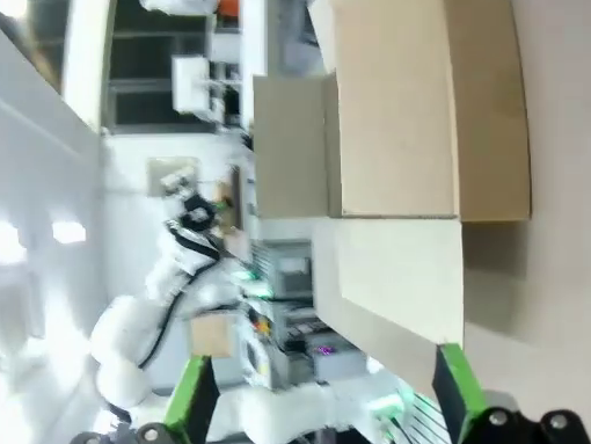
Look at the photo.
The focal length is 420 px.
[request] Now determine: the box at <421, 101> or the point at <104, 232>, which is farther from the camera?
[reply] Probably the point at <104, 232>.
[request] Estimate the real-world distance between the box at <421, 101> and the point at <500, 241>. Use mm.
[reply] ~188 millimetres
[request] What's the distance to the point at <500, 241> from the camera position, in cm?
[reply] It's 44.3 centimetres away.
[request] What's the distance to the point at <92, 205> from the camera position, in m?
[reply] It's about 5.084 metres away.
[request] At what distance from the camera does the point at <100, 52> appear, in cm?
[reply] Roughly 544.9 centimetres from the viewpoint.
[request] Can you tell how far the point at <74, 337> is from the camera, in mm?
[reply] Approximately 3788 millimetres.
